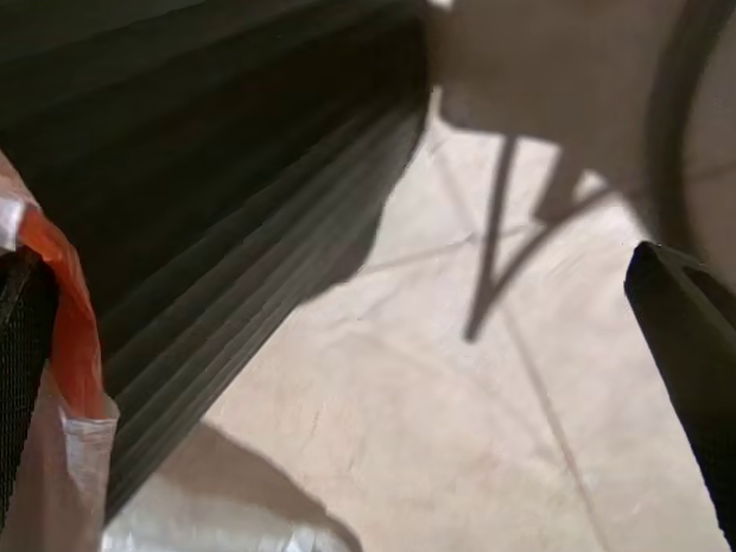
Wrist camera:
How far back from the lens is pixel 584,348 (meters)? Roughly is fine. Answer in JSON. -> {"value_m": 0.38}
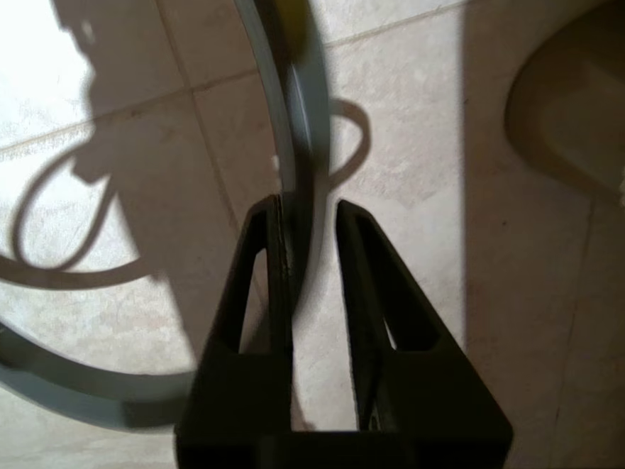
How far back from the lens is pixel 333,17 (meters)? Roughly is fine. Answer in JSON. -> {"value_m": 0.27}
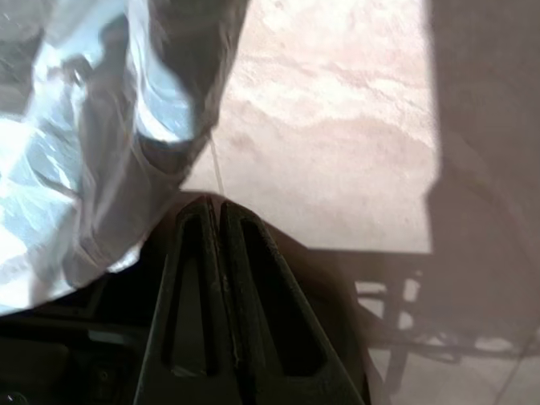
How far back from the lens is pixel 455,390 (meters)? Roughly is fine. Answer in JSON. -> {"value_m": 0.67}
